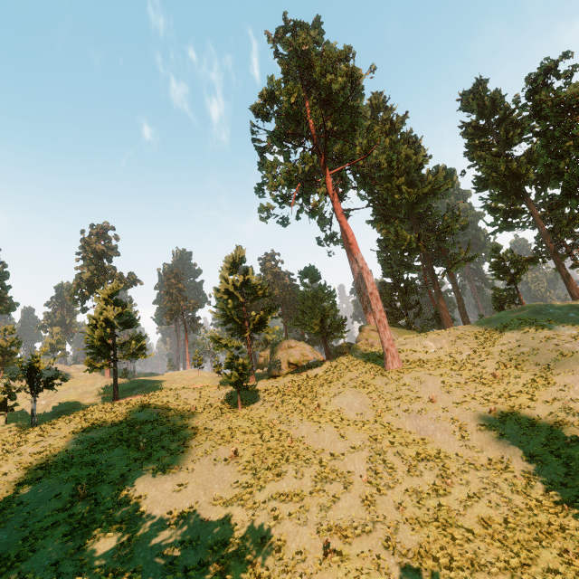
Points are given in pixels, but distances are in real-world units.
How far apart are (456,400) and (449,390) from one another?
3.92ft

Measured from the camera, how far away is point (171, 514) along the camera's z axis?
1462 cm

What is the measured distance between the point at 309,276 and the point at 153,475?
4230 cm

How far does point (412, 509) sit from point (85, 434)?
23282 millimetres

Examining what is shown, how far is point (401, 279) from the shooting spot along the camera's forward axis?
191 feet

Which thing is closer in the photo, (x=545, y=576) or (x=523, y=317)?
(x=545, y=576)

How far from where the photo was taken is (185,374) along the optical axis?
63.5 meters

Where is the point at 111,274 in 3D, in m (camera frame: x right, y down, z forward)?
(-36.77, -3.09, 59.88)

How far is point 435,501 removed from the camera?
47.3ft

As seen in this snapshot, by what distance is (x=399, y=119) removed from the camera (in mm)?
55594

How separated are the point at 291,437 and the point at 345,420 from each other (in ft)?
13.7

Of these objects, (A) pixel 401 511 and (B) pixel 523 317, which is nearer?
(A) pixel 401 511

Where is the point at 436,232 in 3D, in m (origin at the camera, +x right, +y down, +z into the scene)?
(24.36, -9.52, 47.97)

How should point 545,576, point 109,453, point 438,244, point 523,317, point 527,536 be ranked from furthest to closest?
1. point 438,244
2. point 523,317
3. point 109,453
4. point 527,536
5. point 545,576

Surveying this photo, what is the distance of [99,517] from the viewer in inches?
561

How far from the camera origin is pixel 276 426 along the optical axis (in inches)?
853

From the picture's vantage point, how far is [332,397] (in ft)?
81.5

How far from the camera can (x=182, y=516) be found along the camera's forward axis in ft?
47.6

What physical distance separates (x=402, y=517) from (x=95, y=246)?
68.5 m

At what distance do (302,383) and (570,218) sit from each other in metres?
42.4

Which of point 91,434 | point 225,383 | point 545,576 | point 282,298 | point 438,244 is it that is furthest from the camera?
point 282,298

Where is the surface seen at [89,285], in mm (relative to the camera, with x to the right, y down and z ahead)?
(-40969, -832, 59188)

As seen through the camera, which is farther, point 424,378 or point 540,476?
point 424,378
